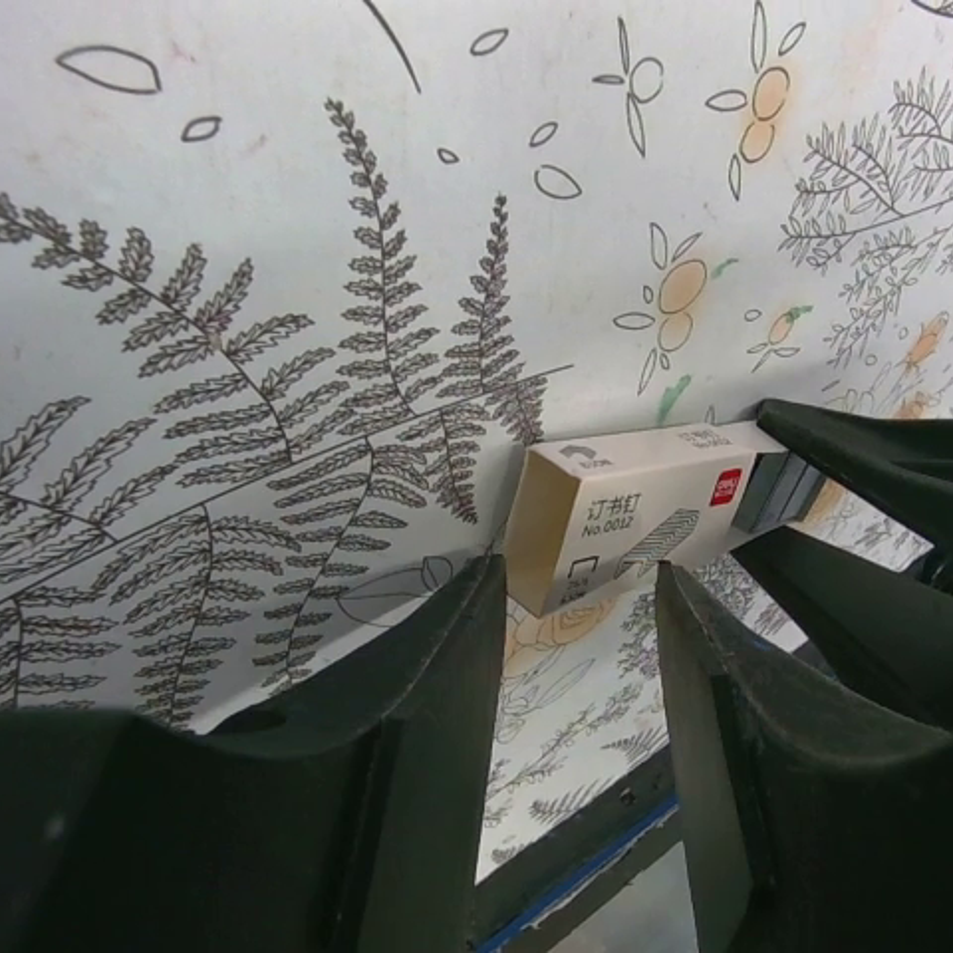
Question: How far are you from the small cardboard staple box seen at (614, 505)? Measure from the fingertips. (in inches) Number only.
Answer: 0.6

